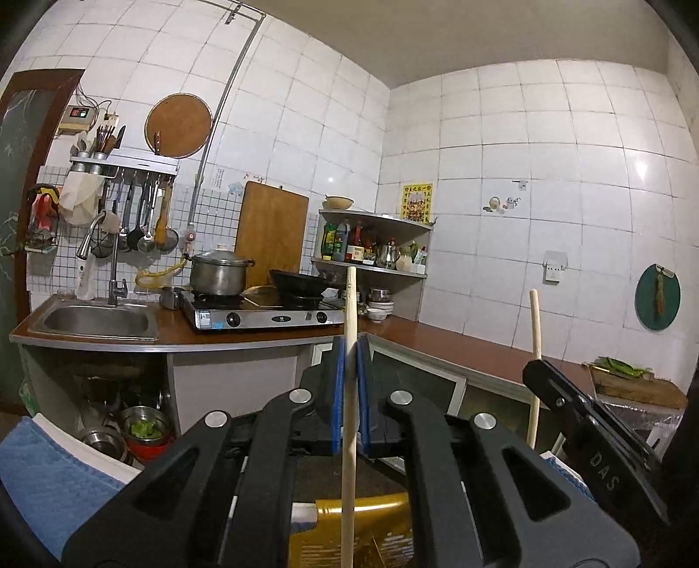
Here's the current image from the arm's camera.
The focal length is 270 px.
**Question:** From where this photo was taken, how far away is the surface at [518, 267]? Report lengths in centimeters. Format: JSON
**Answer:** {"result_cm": 131.5}

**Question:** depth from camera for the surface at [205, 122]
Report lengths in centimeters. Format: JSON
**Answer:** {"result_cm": 108.3}

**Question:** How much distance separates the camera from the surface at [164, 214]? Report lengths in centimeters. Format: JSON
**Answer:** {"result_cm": 102.5}

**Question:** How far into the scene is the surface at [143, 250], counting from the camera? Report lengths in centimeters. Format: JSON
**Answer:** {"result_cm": 93.4}

